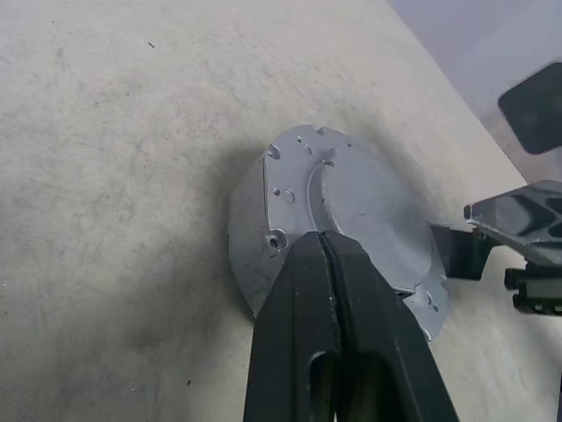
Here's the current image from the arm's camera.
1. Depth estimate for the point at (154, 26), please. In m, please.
0.15m
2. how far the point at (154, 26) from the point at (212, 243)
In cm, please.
10cm
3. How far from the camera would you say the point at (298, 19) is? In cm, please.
24cm
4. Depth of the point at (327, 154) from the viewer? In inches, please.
5in
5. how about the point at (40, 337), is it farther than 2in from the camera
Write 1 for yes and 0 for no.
1
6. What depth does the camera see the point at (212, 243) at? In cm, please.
12cm
